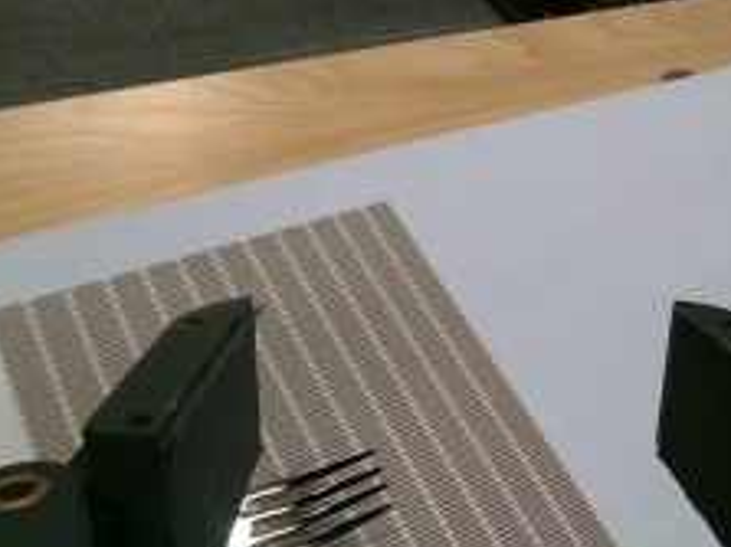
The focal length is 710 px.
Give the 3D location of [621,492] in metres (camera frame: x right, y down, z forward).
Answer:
(0.089, 0.077, 0.240)

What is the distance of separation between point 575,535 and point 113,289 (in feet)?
0.57

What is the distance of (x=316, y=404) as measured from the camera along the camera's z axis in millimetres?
236

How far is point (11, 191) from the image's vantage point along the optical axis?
28.6 centimetres

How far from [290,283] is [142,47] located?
1204 millimetres

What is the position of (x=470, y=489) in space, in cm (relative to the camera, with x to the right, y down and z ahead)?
(3.5, 7.1, 22.9)

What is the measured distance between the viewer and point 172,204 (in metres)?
0.27

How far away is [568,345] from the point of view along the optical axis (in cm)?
27.2

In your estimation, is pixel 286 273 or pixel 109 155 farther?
pixel 109 155

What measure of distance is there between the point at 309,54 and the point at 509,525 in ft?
4.28

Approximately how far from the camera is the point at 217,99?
1.113 ft

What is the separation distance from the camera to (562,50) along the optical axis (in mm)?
425

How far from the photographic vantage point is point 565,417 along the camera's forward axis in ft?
0.83

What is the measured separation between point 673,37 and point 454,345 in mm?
317

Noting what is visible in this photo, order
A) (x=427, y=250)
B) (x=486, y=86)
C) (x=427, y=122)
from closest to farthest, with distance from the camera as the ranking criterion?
(x=427, y=250) < (x=427, y=122) < (x=486, y=86)

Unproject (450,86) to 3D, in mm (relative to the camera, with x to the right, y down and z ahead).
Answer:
(46, -99, 382)

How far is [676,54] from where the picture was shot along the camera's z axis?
0.45 metres

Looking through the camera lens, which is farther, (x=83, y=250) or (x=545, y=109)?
(x=545, y=109)

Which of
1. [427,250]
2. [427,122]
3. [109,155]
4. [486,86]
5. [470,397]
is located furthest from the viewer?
[486,86]

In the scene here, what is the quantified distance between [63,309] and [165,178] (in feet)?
0.28

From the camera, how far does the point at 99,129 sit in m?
0.31

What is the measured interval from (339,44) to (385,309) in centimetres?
127.9
